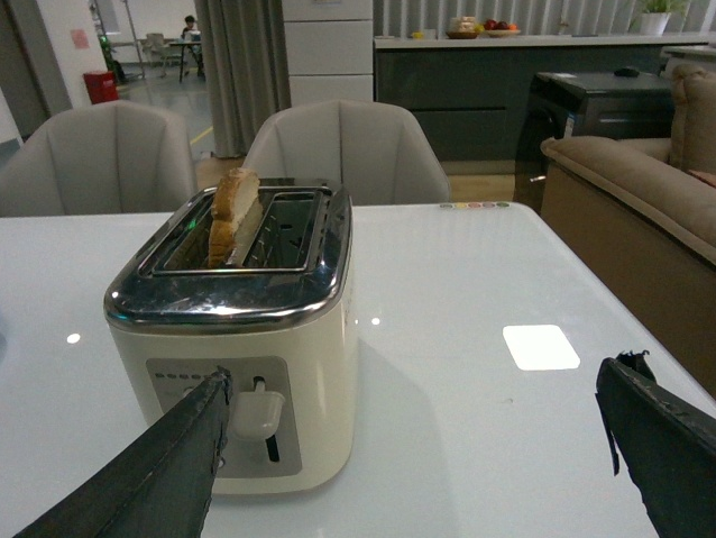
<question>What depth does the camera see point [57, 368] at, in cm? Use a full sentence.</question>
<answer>Measured from the camera, point [57, 368] is 49.1 centimetres away.</answer>
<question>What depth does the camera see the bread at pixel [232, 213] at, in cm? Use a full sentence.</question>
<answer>Measured from the camera, the bread at pixel [232, 213] is 33.3 centimetres away.</answer>
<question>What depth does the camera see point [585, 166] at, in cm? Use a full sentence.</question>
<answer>Measured from the camera, point [585, 166] is 144.6 centimetres away.</answer>
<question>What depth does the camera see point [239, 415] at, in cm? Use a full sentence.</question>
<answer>Measured from the camera, point [239, 415] is 24.6 centimetres away.</answer>
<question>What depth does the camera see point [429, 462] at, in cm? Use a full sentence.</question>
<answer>Measured from the camera, point [429, 462] is 38.0 centimetres away.</answer>
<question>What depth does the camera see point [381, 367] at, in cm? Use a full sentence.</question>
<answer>Measured from the camera, point [381, 367] is 48.4 centimetres away.</answer>
